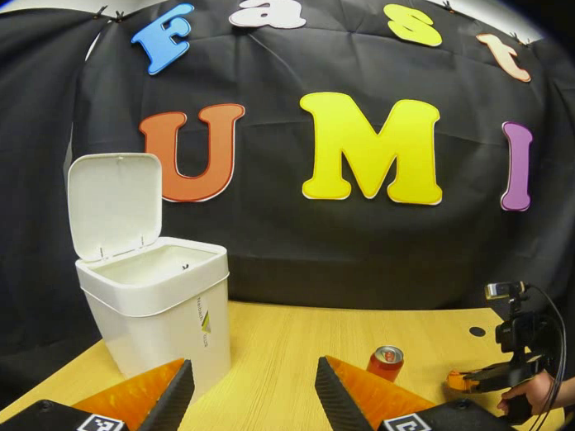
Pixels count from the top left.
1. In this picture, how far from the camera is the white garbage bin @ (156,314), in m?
The estimated depth of the white garbage bin @ (156,314) from the camera is 0.269 metres.
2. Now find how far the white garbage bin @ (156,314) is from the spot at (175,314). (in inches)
The vector from the spot at (175,314) to the white garbage bin @ (156,314) has a length of 1.1 inches.
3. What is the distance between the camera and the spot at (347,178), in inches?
From where the picture was taken, the spot at (347,178) is about 24.5 inches away.
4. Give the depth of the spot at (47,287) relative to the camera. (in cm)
The spot at (47,287) appears at a camera distance of 55.9 centimetres.
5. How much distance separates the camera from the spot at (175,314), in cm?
Measured from the camera, the spot at (175,314) is 29.1 centimetres away.
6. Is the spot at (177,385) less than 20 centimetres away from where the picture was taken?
yep
